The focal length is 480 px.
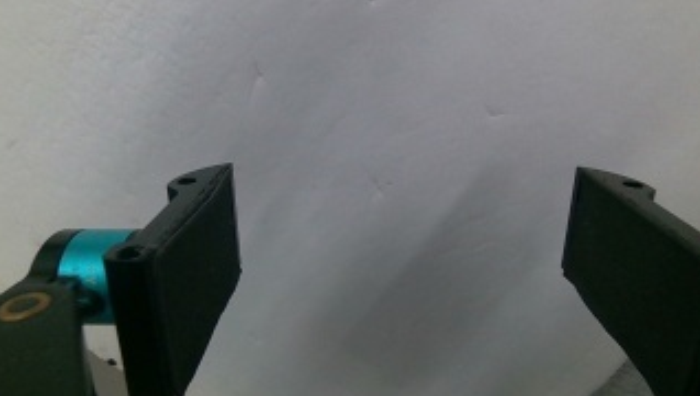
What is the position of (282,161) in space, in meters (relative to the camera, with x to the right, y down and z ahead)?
(-0.019, -0.010, 0.133)

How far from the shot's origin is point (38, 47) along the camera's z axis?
133 millimetres

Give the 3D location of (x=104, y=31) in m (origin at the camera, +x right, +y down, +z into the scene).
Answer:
(-0.068, -0.046, 0.130)

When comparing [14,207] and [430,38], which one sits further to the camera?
[14,207]

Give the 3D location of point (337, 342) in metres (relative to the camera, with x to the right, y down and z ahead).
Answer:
(-0.004, 0.043, 0.144)

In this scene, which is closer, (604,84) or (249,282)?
(604,84)

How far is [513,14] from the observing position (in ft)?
0.386

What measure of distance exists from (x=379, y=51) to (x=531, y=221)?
0.201ft

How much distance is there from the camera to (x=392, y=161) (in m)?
0.130

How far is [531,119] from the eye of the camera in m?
0.123

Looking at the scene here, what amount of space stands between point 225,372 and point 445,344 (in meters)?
0.068

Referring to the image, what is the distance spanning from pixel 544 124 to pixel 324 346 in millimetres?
89

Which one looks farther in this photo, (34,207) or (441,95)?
(34,207)

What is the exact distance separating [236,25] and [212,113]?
0.081 ft

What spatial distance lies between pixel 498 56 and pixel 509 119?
1.7cm

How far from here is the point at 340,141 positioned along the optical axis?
130 millimetres

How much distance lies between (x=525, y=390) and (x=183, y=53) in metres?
0.137

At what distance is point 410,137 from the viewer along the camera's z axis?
5.02 inches

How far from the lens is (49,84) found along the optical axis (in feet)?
0.443

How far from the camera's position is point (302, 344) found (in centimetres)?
14.6

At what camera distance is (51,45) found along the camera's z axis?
13.2cm
